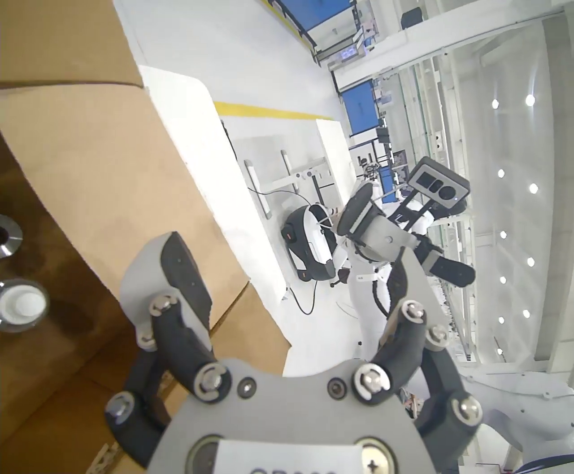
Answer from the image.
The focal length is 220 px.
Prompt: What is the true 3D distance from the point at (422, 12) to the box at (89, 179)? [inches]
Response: 325.6

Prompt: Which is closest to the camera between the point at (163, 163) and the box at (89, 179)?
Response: box at (89, 179)

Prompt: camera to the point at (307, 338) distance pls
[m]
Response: 2.128

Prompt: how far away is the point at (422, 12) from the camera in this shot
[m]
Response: 4.929

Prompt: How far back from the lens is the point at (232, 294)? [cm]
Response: 25.3

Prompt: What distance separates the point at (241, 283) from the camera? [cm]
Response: 26.8

